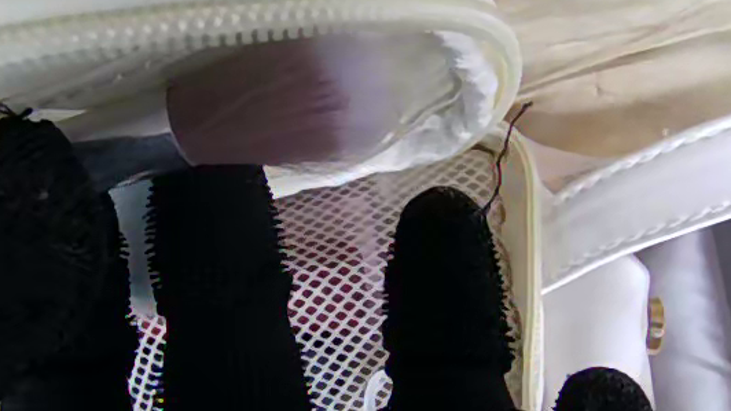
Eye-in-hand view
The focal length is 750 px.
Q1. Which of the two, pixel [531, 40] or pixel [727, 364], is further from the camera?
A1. Pixel [727, 364].

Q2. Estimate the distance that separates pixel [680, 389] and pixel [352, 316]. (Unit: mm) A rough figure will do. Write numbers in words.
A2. Three hundred fifty-seven millimetres.

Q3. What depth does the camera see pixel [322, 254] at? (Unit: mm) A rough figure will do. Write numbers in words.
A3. One hundred seventy-six millimetres.

